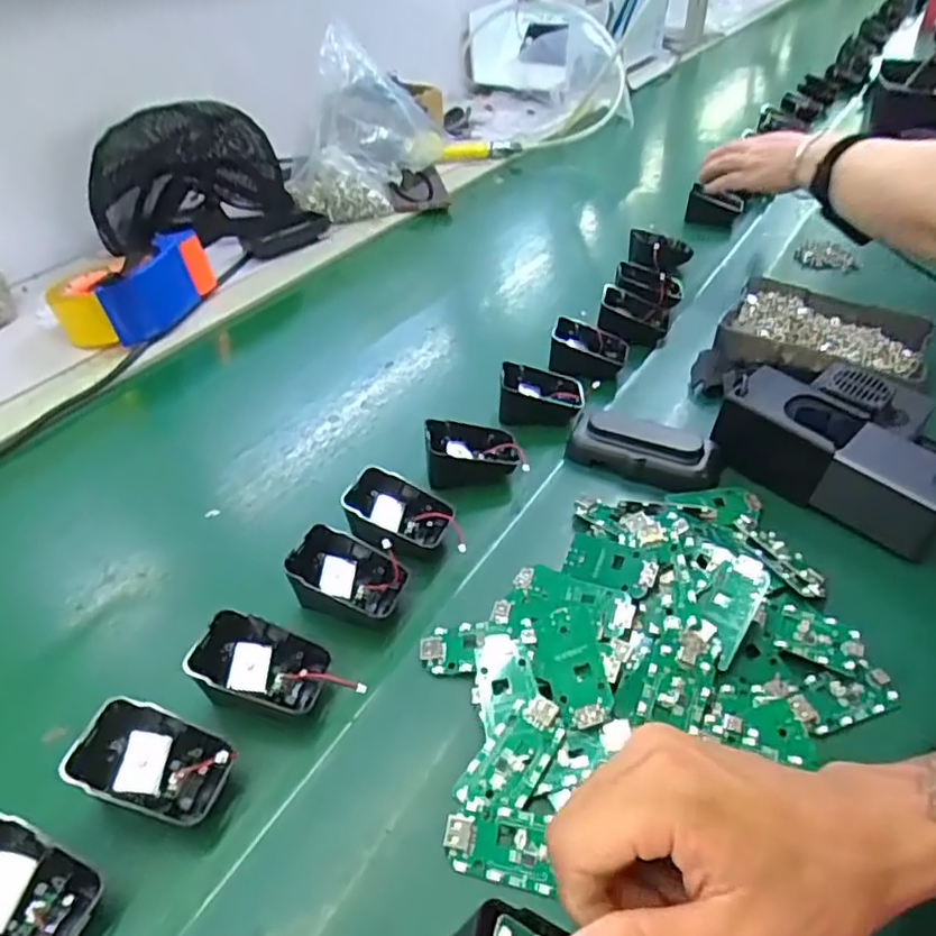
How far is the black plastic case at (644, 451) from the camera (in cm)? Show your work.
Endpoints: (572, 430), (720, 473)
True span ~ 11.5 cm
Span in the image = sqrt((720 - 572)**2 + (473 - 430)**2) = 154 px
Focal length ~ 700 px
Distance = focal length * true span / span in the image = 700 * 11.5 / 154 = 52.3 cm
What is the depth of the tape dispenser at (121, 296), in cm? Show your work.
Endpoints: (63, 331), (209, 262)
True span ~ 16.4 cm
Span in the image = sqrt((209 - 63)**2 + (331 - 262)**2) = 161 px
Distance = focal length * true span / span in the image = 700 * 16.4 / 161 = 71.3 cm
